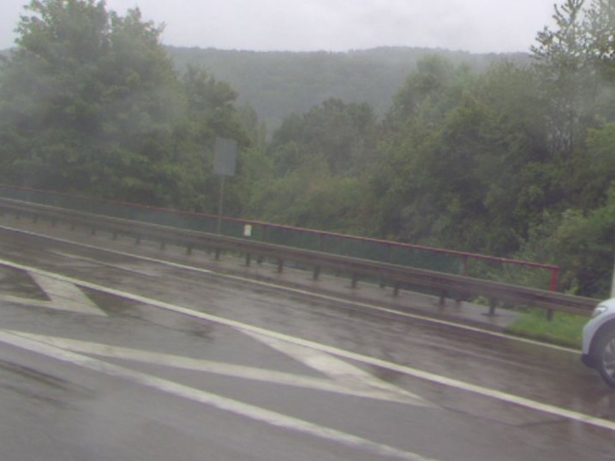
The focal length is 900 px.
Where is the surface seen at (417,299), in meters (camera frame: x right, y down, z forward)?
(2.34, 1.42, 19.09)

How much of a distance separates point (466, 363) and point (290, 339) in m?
2.22

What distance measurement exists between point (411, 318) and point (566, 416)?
8.42 meters

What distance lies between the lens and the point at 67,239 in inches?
1133

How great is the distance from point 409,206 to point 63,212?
40950 mm

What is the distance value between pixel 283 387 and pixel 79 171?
31.5m

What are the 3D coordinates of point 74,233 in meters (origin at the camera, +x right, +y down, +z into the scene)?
(-7.04, 0.11, 30.37)

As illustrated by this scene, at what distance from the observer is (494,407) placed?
8.21 m

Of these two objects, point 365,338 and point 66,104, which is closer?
point 365,338

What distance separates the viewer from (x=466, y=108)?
6713 cm

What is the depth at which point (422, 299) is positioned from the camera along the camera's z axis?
19019 millimetres

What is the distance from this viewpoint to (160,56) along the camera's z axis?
4338cm

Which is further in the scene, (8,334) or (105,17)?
(105,17)

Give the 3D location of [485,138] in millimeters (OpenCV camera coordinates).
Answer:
(12002, -6028, 59929)

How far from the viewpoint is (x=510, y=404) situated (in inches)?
333

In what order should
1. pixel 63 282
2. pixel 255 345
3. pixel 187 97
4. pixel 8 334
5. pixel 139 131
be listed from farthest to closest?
pixel 187 97, pixel 139 131, pixel 63 282, pixel 255 345, pixel 8 334

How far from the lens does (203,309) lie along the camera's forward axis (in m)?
14.2

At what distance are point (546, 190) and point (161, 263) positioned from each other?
122 ft

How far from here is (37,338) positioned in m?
9.63

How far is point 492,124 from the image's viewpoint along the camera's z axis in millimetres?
60034

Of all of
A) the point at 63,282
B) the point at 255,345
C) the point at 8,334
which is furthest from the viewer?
the point at 63,282

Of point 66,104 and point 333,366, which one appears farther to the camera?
point 66,104

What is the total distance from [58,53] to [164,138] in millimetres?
5863
